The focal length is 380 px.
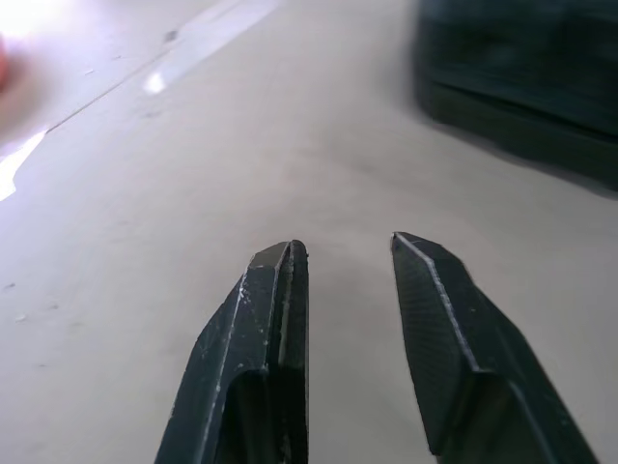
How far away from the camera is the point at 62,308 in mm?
165

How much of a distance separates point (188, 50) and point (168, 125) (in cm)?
7.2

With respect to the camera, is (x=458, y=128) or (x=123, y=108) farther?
(x=123, y=108)

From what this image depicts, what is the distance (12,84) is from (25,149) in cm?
8.8

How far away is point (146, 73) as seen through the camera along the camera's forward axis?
0.842 ft

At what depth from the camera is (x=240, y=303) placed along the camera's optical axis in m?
0.07

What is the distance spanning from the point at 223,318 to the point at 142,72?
9.83 inches

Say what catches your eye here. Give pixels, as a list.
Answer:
- case [521, 87]

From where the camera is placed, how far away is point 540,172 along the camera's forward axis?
0.15m

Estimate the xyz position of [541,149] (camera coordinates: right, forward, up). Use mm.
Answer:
(98, 159, 35)

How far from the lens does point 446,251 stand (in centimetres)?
7.8

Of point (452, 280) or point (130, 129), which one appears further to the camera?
point (130, 129)

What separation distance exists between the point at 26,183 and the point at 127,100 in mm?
79

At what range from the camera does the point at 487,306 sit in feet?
0.21

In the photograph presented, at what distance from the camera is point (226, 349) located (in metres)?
0.06

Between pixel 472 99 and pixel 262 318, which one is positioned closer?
pixel 262 318

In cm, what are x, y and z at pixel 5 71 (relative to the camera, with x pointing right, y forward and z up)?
(-24.1, 29.7, 12.8)

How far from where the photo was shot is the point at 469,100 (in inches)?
6.51
